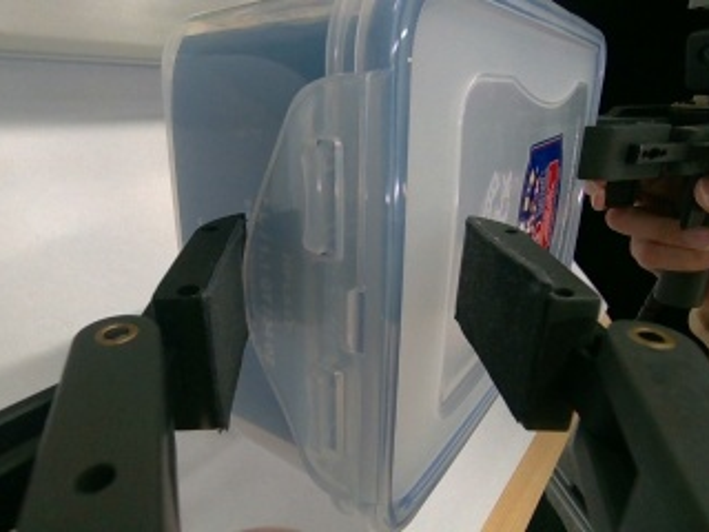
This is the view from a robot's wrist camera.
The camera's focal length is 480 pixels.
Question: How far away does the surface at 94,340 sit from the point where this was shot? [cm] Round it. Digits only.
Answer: 7

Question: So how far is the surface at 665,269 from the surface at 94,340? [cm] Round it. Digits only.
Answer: 29

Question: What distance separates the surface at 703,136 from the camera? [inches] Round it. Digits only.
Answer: 8

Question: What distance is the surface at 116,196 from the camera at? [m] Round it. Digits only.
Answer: 0.21

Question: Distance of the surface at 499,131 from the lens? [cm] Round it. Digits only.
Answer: 17

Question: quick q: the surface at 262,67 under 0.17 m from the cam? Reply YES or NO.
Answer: YES.

